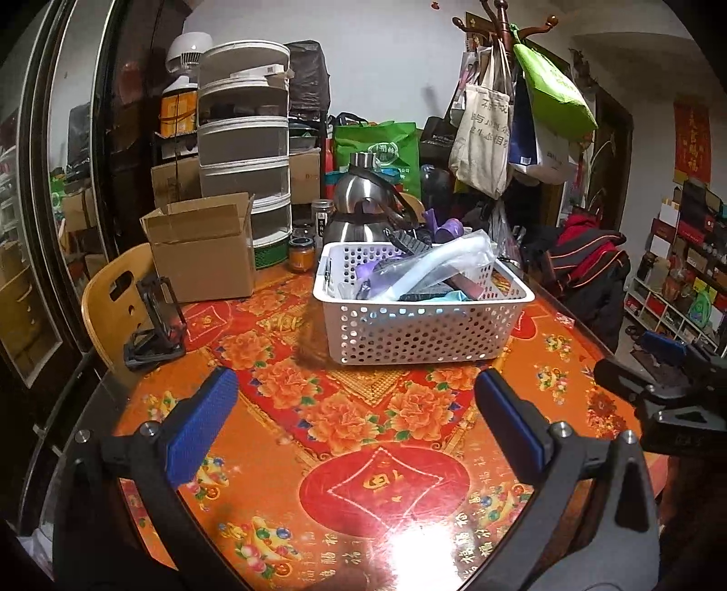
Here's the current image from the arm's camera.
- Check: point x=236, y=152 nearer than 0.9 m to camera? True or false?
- True
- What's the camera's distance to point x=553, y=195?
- Approx. 1.737 m
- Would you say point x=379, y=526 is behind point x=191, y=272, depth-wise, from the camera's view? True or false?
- False
